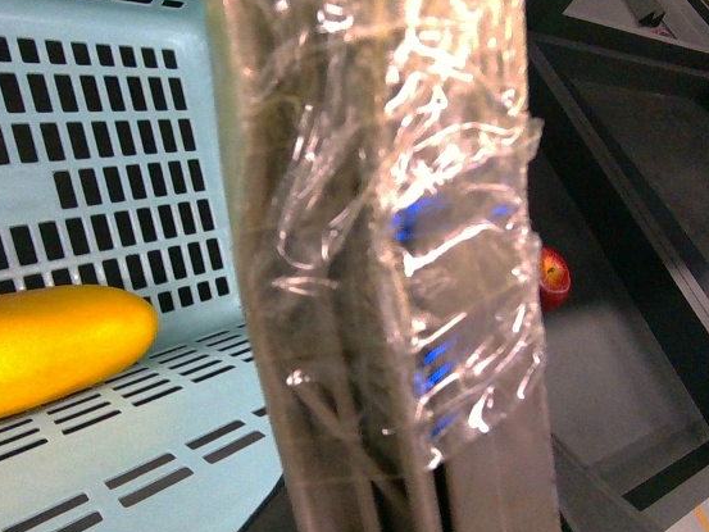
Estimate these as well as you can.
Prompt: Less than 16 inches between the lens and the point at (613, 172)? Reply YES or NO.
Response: NO

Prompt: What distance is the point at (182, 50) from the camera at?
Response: 12.8 inches

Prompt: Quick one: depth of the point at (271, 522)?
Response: 2.9 inches

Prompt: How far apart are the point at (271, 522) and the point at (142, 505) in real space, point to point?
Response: 5.3 inches

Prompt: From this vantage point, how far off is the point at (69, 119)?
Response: 11.5 inches

